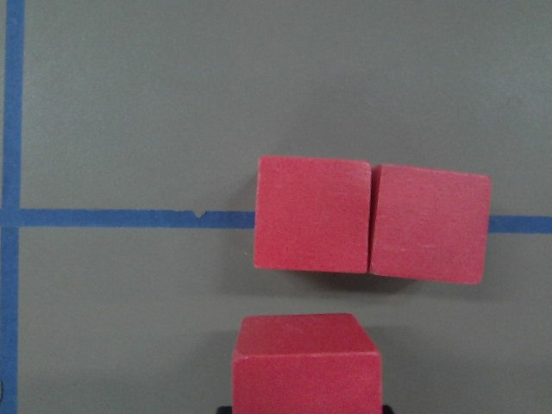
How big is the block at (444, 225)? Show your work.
Actual span ≈ 5.3 cm
Endpoints: (371, 218), (486, 230)
Span in the image = √((486 - 371)² + (230 - 218)²) = 116 px
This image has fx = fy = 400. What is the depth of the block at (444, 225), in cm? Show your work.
Depth = focal length × actual span / span in the image = 400 × 5.3 / 116 = 18.3 cm
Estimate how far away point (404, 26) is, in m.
0.23
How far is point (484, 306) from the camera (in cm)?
23.1
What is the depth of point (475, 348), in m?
0.23
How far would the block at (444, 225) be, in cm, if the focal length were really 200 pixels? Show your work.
Depth = focal length × actual span / span in the image = 200 × 5.3 / 116 = 9.1 cm
